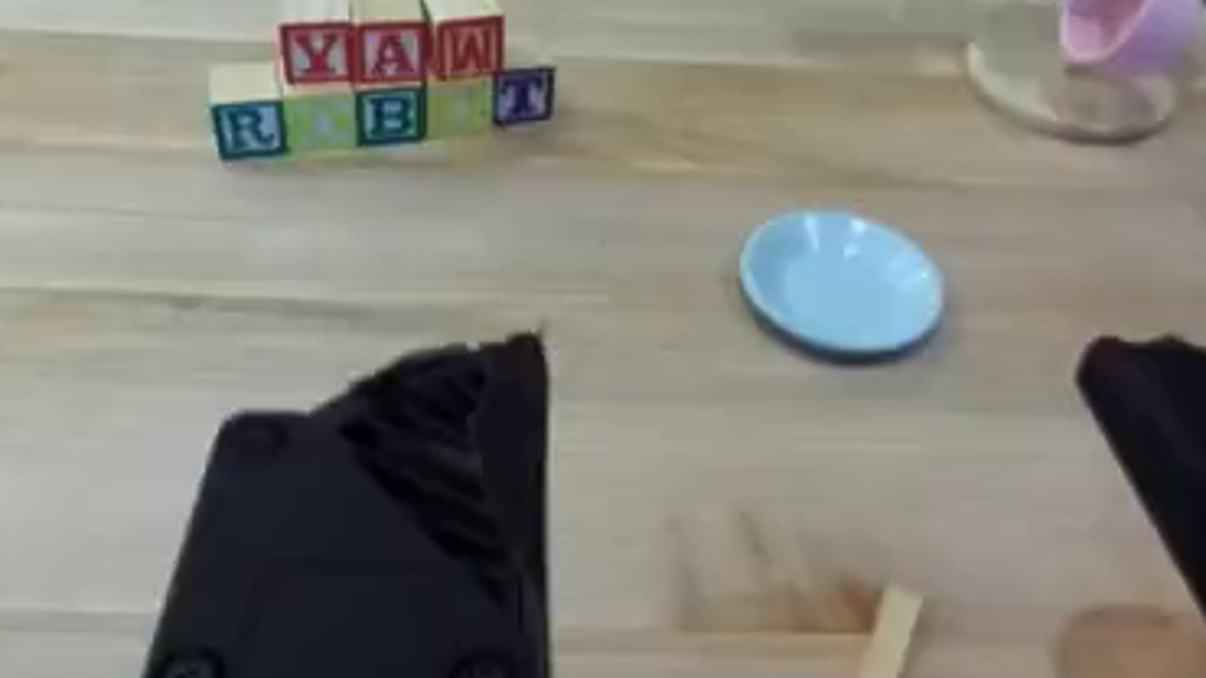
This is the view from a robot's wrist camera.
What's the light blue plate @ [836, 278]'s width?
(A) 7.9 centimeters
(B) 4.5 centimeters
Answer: A
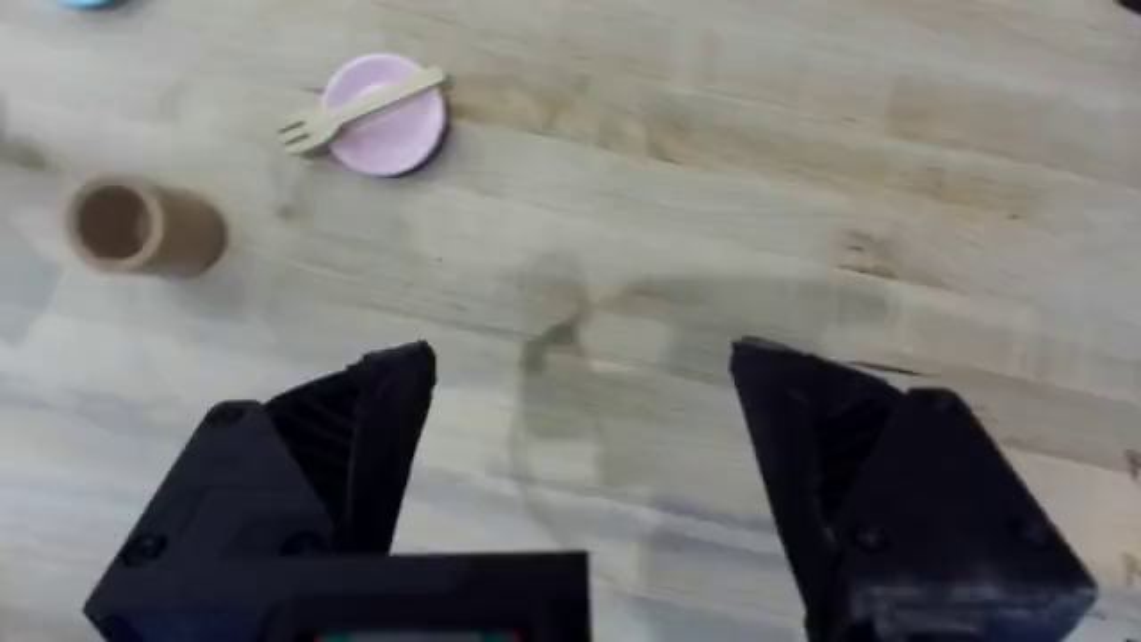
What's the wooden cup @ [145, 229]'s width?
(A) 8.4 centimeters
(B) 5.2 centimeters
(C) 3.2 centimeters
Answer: B
